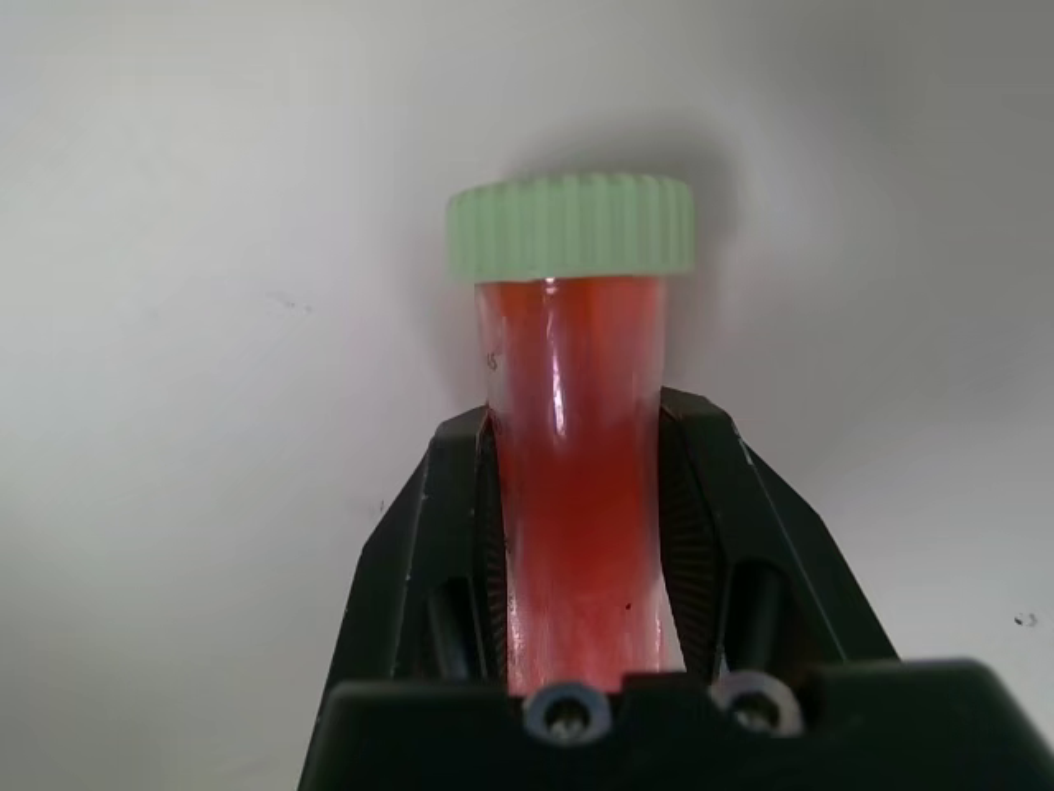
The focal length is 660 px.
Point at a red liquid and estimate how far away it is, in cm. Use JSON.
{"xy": [572, 346], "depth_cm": 8.1}
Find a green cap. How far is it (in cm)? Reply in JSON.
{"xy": [554, 226], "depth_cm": 7.5}
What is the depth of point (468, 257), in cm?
8.3
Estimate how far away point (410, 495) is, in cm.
7.5
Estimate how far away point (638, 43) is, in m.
0.097
